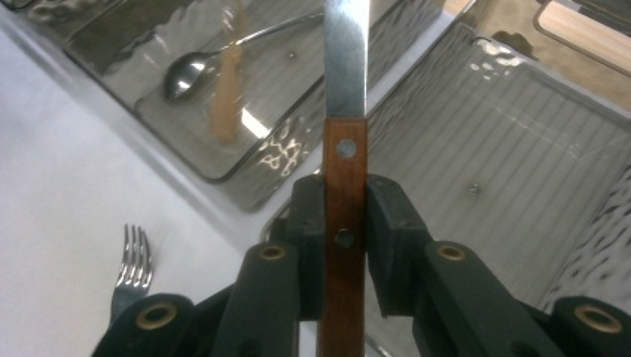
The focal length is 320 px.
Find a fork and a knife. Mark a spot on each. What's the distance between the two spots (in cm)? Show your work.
Fork: pixel (134, 274), depth ≈ 23.1 cm
Knife: pixel (340, 327), depth ≈ 8.7 cm
Offset in the image plane ≈ 13.9 cm
Depth offset = 23.1 - 8.7 = 14.4 cm
Total distance = √(offset in the image plane² + depth offset²) = √(13.9² + 14.4²) = 20.0 cm
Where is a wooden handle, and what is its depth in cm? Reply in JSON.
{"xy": [226, 107], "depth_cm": 25.2}
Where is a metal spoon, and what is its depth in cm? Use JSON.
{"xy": [198, 63], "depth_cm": 27.8}
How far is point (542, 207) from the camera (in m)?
0.23
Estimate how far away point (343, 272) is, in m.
0.09
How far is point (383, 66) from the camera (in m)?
0.26
